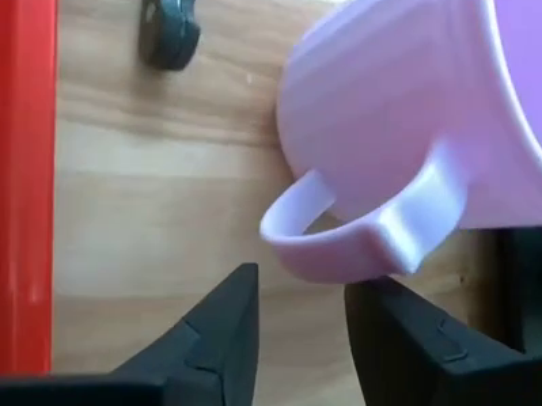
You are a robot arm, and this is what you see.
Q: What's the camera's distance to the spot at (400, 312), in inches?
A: 2.9in.
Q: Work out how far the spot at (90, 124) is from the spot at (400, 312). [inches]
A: 4.1in.
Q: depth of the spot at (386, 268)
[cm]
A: 8.6cm.
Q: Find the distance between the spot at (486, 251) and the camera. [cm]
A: 21.4cm.
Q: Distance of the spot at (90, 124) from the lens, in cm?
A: 13.1cm.
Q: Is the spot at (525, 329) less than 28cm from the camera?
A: Yes.
